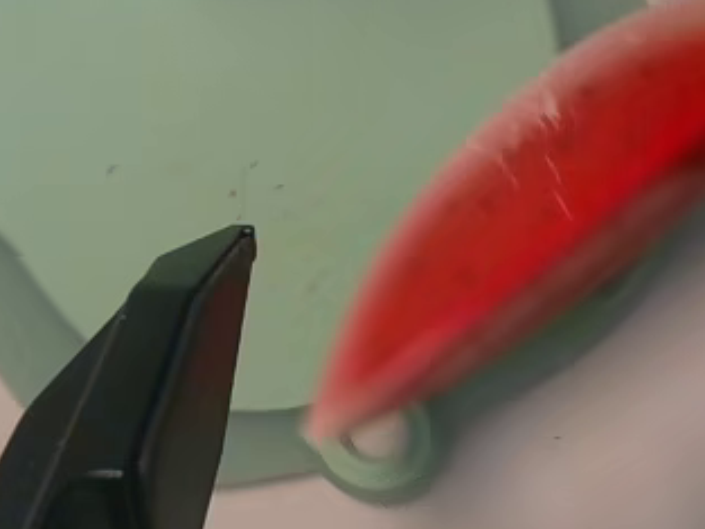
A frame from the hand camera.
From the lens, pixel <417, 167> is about 23.8 cm away.
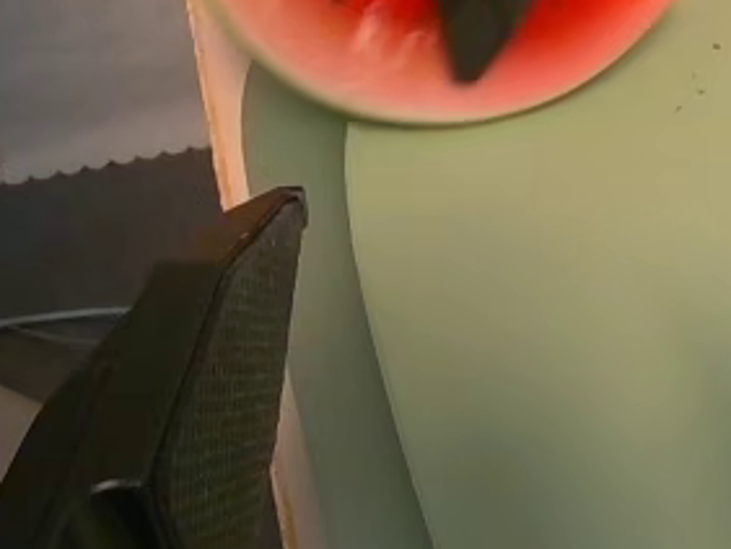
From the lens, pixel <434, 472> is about 20.0 cm away.
